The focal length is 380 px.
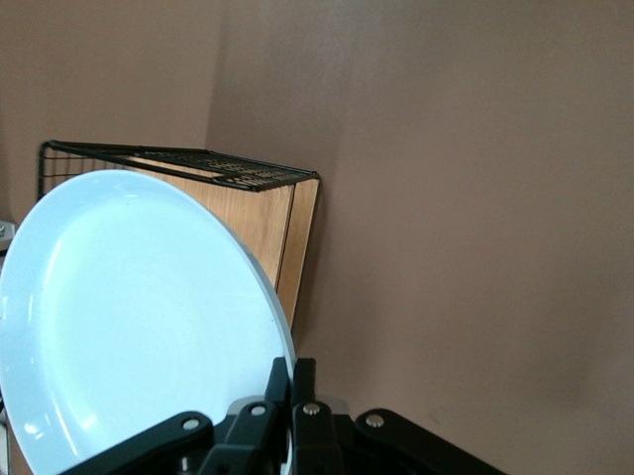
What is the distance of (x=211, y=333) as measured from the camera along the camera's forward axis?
183 mm

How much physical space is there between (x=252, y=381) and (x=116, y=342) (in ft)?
0.28

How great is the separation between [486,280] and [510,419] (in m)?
0.20

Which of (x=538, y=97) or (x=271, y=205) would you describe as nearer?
(x=271, y=205)

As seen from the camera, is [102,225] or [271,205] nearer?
[102,225]

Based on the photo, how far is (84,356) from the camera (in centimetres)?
21.2

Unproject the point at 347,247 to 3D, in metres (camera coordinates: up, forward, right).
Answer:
(-0.011, 0.492, 0.035)

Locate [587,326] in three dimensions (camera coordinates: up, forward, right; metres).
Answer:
(-0.106, 0.463, 0.327)

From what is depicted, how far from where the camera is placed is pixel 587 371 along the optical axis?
474mm

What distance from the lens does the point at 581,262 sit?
0.45 metres

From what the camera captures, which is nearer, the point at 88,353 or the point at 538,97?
the point at 88,353

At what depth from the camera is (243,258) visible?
170mm

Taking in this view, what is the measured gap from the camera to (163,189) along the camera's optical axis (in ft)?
0.56

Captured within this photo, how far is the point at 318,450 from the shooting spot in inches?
3.57

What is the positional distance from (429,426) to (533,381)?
14.9cm

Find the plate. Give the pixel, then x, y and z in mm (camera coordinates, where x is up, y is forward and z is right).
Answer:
[130, 308], at (-36, 199, -99)

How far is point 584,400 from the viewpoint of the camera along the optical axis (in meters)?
0.48

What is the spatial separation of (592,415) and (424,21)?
523mm
